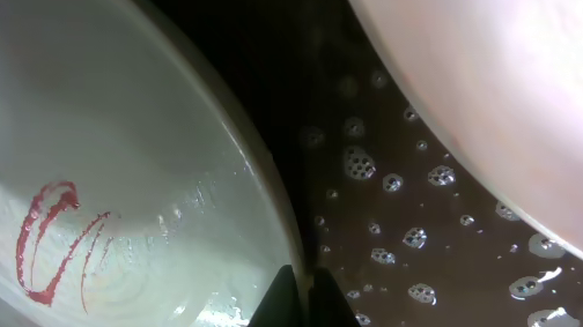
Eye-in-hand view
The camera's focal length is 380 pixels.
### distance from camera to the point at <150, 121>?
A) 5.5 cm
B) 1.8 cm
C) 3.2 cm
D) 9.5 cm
D

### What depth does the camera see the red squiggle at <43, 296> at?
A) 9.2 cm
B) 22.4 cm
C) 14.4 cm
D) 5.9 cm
C

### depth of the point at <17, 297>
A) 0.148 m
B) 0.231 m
A

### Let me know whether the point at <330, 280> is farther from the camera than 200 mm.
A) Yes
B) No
B

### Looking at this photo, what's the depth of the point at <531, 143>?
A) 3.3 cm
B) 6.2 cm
B

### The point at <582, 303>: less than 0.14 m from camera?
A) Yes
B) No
A

